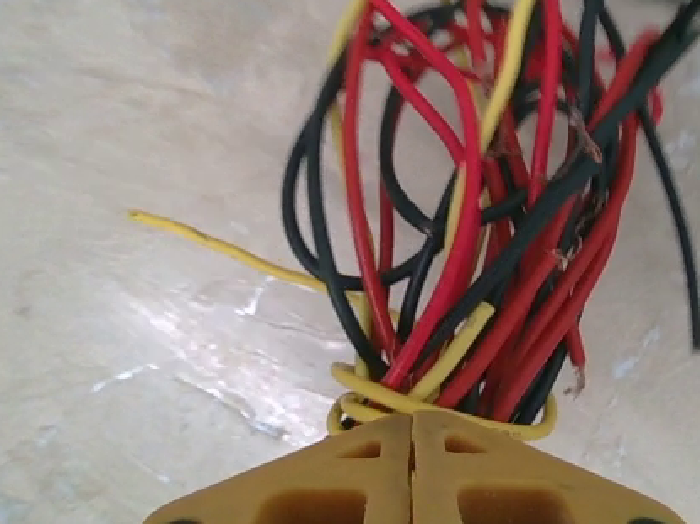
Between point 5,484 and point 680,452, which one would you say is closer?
point 680,452

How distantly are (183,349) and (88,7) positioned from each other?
116mm

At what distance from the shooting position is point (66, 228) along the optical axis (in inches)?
8.86

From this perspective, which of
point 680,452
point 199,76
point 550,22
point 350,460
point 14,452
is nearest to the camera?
point 350,460

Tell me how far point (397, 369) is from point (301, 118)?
113 millimetres

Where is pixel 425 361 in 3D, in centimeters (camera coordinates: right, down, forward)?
(1.3, 1.7, 11.7)

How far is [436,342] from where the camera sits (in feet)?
0.373

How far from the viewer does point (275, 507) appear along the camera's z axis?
0.074m

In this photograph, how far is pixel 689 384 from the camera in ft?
0.615

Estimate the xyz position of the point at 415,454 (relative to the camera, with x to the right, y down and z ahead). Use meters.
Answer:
(0.008, 0.022, 0.079)

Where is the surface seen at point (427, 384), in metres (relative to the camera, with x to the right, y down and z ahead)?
(0.013, 0.021, 0.114)

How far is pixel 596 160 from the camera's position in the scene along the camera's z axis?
0.366 ft

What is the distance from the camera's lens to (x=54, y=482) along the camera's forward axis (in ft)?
0.761

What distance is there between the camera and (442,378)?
11.5 centimetres

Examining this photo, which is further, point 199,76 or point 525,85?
point 199,76

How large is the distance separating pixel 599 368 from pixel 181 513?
5.99 inches

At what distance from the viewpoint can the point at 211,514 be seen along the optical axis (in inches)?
2.72

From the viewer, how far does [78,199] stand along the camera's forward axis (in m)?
0.223

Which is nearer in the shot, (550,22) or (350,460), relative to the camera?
(350,460)

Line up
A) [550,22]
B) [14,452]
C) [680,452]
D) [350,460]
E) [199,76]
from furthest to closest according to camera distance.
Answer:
[14,452] > [199,76] > [680,452] > [550,22] > [350,460]

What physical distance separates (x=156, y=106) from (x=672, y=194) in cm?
16.1

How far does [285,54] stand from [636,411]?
5.95 inches

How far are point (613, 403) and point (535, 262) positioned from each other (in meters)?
0.093
